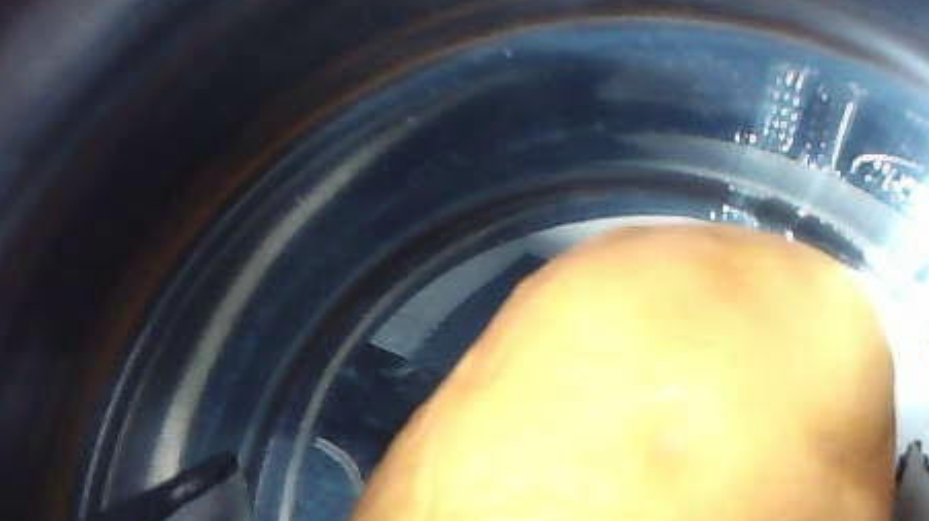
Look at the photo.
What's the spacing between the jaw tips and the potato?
Around 1.7 in
